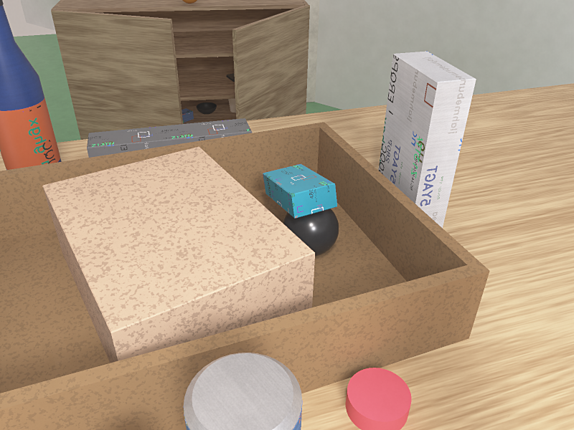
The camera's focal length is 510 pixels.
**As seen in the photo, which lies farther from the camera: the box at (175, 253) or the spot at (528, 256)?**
spot at (528, 256)

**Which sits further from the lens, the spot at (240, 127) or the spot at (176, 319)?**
spot at (240, 127)

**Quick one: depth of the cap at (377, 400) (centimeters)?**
36.1

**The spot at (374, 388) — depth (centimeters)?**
36.9

